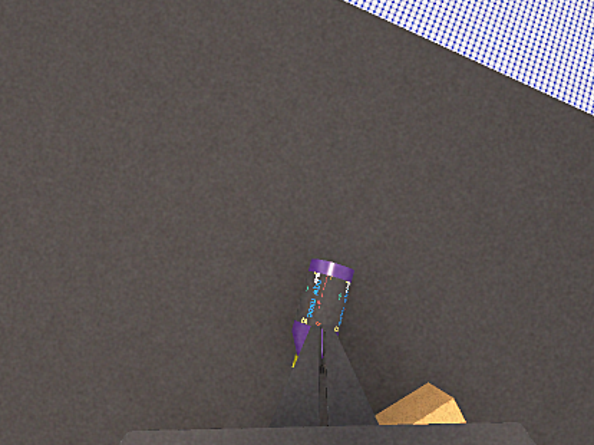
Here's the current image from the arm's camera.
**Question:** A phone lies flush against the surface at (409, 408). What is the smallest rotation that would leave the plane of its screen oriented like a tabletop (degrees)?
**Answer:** 90

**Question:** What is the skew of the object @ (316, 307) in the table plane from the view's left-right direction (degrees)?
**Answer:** 74

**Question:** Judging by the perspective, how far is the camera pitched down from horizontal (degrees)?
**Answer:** 78

